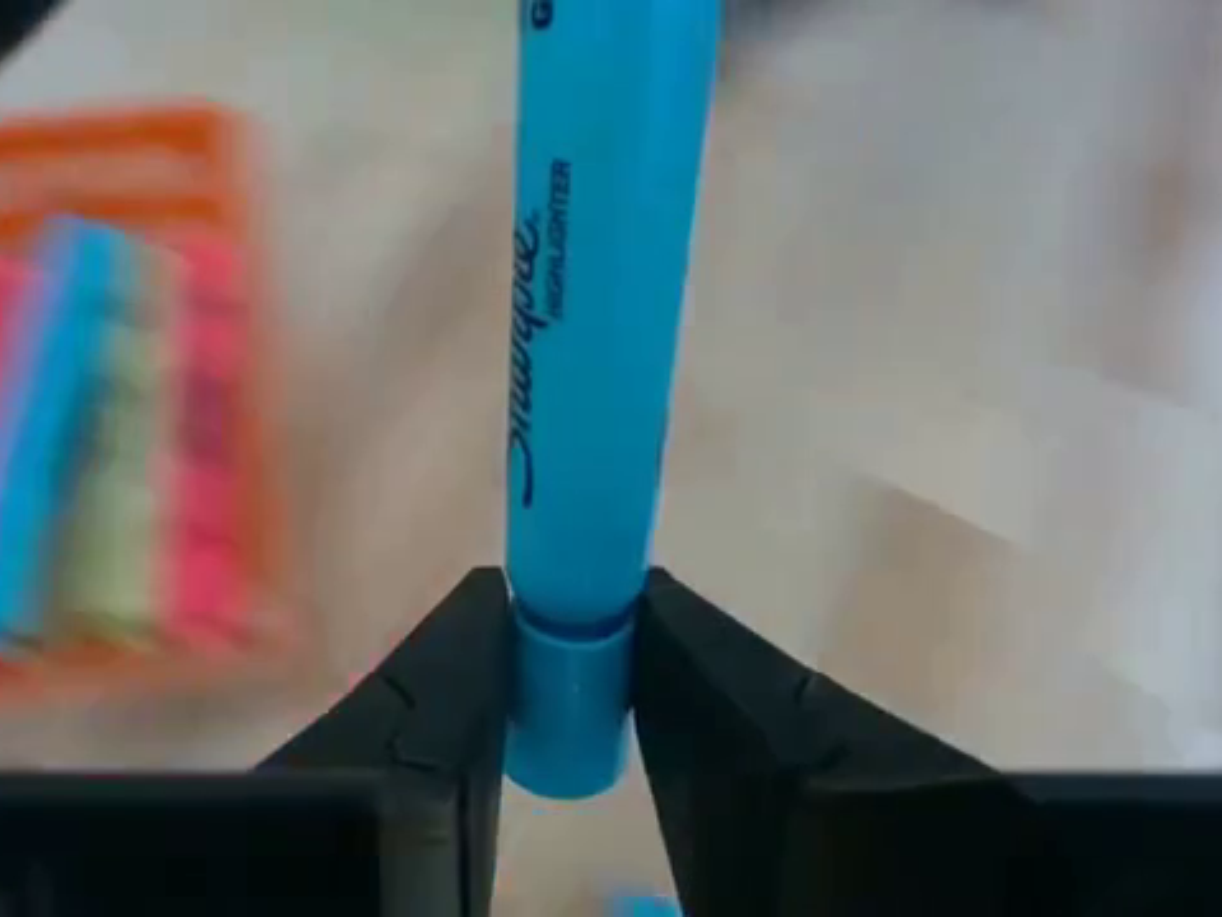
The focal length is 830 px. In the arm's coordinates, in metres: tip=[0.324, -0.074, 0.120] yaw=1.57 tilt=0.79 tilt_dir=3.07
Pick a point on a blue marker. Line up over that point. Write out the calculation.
Blue marker: at (586, 357)
Going straight down, the gripper lands at: (573, 610)
Offset right in the image ~ -0.004 m
Offset up in the image ~ 0.013 m
Image right, in the arm's axes = (cos(yaw), sin(yaw)) = (cos(1.57), sin(1.57)) = (0.001, 1.000)
Image up, in the arm's axes = (-sin(yaw), cos(yaw)) = (-1.000, 0.001)
Move = offset right * image right + offset up * image up = -0.004 * (0.001, 1.000) + 0.013 * (-1.000, 0.001) = (-0.013, -0.004) m
New position = tip + move = (0.324, -0.074) + (-0.013, -0.004) = (0.311, -0.078) m
Distance to move = sqrt((-0.013)**2 + (-0.004)**2) = 0.014 m
Lined up before moving (within 0.02 m)? 0.014 < 0.02, so yes
